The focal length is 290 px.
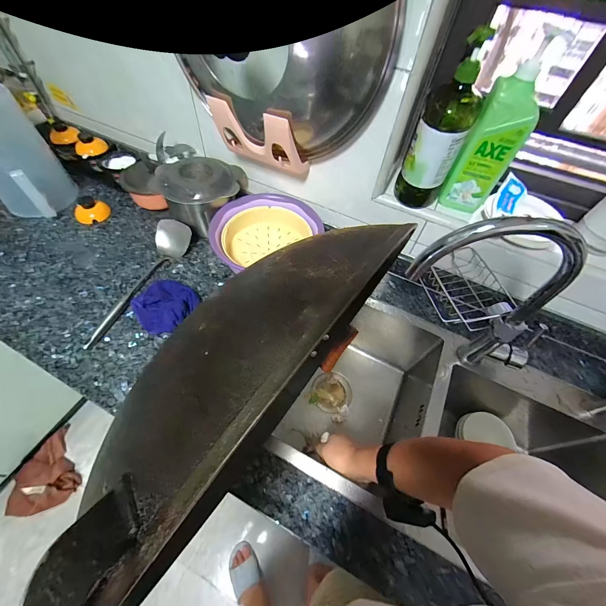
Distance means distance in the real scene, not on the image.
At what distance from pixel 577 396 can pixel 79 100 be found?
5.067 ft

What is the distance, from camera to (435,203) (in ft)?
2.061

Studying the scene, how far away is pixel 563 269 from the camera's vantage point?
0.394m

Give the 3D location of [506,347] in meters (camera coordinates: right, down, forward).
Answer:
(0.408, 0.090, 0.574)

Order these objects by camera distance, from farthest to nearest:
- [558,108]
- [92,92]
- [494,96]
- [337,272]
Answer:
[92,92], [558,108], [494,96], [337,272]

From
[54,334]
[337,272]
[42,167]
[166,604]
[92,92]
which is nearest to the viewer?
[337,272]

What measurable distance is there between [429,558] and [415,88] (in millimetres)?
749

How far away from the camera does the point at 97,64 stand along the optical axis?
820mm

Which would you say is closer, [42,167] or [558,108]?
[558,108]

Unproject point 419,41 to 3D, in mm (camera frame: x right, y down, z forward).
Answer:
(174, -390, 426)

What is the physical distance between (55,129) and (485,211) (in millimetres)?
1211

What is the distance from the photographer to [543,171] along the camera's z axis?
2.339 feet

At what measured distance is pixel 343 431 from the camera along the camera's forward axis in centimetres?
72.3

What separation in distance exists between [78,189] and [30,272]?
0.331 meters

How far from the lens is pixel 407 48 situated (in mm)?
438

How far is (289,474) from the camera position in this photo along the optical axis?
0.491m

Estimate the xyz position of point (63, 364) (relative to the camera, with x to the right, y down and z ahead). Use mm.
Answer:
(-476, 122, 569)

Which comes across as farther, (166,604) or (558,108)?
(166,604)

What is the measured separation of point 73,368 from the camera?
0.568 meters

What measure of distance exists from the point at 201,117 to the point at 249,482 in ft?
2.684

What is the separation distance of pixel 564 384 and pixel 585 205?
0.385 metres

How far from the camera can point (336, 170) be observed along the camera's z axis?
69.7 centimetres

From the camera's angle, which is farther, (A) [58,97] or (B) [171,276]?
(A) [58,97]
